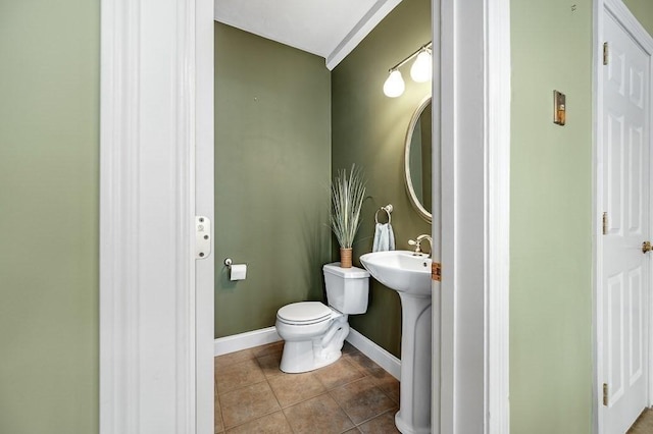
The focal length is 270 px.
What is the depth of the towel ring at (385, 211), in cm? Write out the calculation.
Edge pixels: (387, 204), (387, 223)
Physical size: about 14.1 cm
Size in pixels = 223 - 204 = 19 px
Depth = focal length * physical size / size in pixels = 270 * 14.1 / 19 = 200.4 cm
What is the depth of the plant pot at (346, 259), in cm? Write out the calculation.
Edge pixels: (346, 248), (346, 268)
Physical size: about 15.9 cm
Size in pixels = 268 - 248 = 20 px
Depth = focal length * physical size / size in pixels = 270 * 15.9 / 20 = 214.7 cm
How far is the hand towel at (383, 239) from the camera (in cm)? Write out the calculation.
Edge pixels: (383, 223), (383, 251)
Physical size: about 19.4 cm
Size in pixels = 251 - 223 = 28 px
Depth = focal length * physical size / size in pixels = 270 * 19.4 / 28 = 187.1 cm
